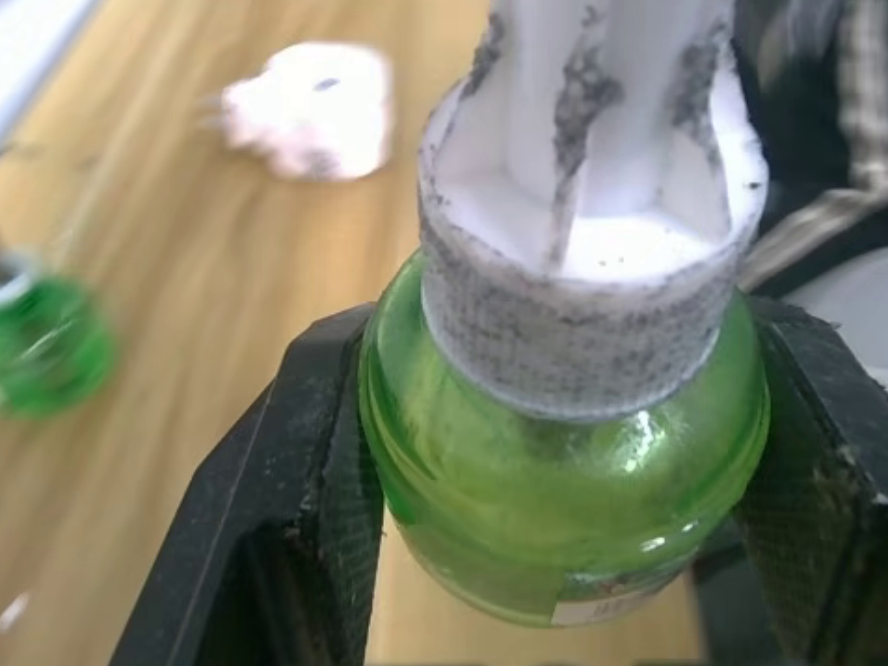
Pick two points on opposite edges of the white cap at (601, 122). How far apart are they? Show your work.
Real size ≈ 2.5 cm
Edges: (430, 122), (747, 122)
Size in the image = 747 - 430 = 317 px
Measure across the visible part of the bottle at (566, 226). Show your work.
Real size ≈ 2.6 cm
Edges: (421, 226), (756, 226)
Size in the image = 756 - 421 = 335 px
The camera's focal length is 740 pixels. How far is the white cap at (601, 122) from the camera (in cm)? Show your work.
Depth = focal length × real size / size in the image = 740 × 2.5 / 317 = 5.8 cm
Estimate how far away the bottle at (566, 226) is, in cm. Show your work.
Depth = focal length × real size / size in the image = 740 × 2.6 / 335 = 5.7 cm
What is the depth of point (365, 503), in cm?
6.9
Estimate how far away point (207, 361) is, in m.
0.27
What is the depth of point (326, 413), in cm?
6.6
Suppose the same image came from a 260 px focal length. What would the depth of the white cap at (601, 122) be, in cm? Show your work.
Depth = focal length × real size / size in the image = 260 × 2.5 / 317 = 2.1 cm
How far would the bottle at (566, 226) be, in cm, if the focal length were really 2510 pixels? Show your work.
Depth = focal length × real size / size in the image = 2510 × 2.6 / 335 = 19.5 cm
